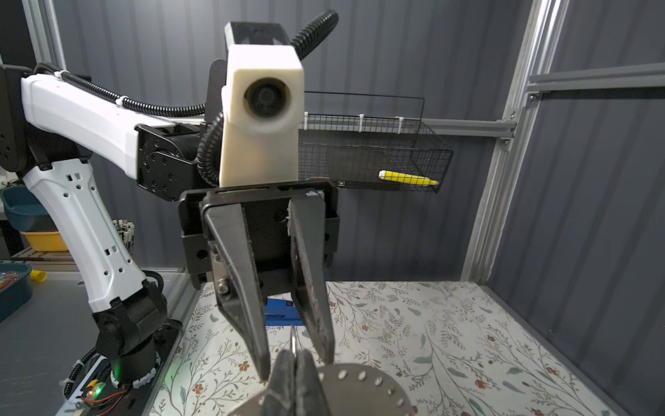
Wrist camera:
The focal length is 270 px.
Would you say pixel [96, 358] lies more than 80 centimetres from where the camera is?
nope
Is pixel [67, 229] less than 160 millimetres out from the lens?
nope
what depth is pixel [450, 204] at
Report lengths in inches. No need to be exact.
Its depth is about 30 inches.
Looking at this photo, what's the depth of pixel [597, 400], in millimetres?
It's about 500 millimetres away.
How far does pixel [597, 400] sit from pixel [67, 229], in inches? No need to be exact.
Straight line: 33 inches.
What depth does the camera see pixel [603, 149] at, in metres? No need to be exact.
Its depth is about 0.55 metres.
